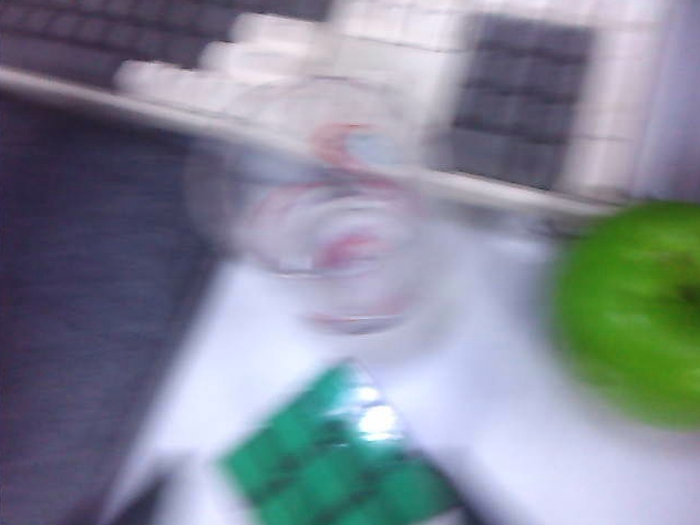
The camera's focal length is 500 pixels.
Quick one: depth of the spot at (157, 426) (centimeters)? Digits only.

24.0

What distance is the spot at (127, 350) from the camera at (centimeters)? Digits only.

23.5

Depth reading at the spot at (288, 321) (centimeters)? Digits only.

24.9

